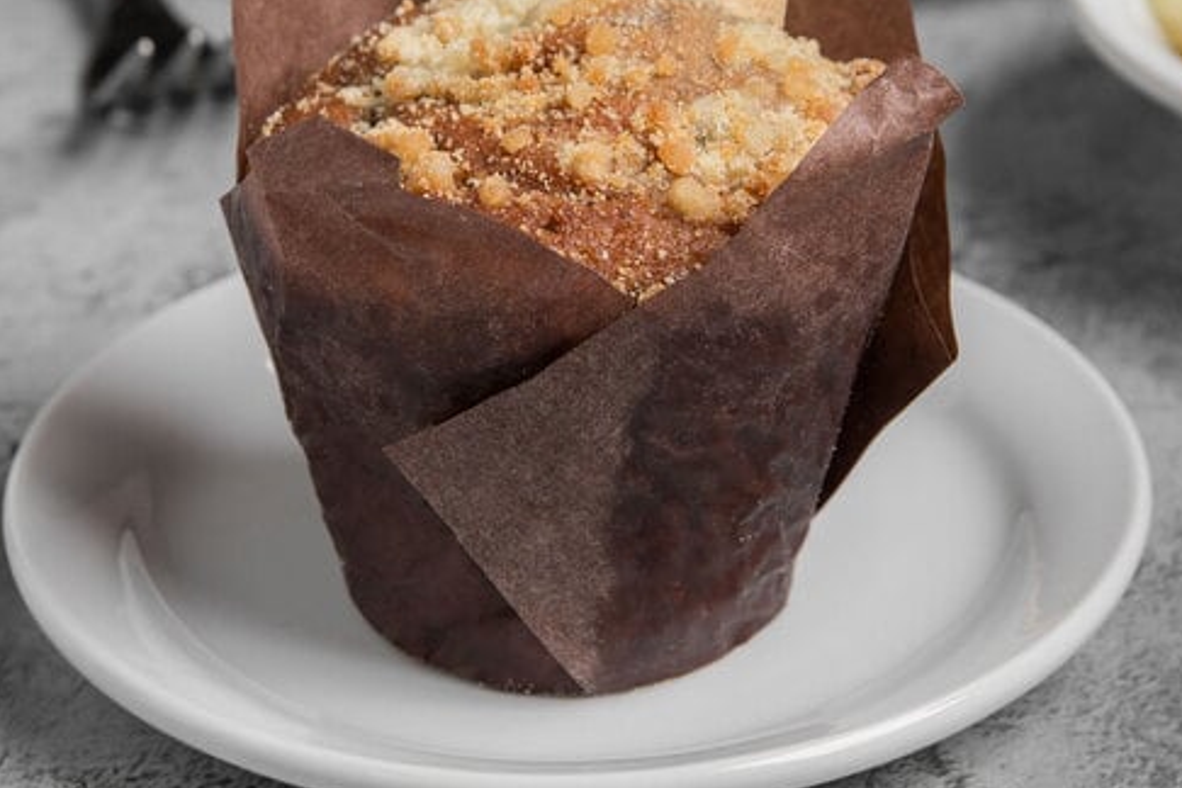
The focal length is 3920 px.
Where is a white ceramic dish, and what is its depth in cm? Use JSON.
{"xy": [356, 716], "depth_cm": 55.9}
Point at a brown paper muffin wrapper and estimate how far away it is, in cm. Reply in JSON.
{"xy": [575, 385], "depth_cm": 54.2}
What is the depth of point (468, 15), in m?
0.581
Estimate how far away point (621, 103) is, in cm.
56.0
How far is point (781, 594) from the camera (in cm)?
57.7
